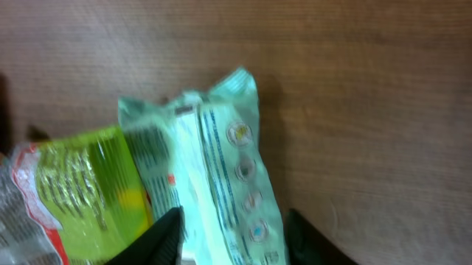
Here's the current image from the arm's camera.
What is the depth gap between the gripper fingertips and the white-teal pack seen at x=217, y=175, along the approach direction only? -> The white-teal pack seen at x=217, y=175: 0.019 m.
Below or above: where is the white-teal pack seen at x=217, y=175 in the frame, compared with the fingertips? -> In the frame, the white-teal pack seen at x=217, y=175 is above the fingertips.
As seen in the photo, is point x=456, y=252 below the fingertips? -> Yes.
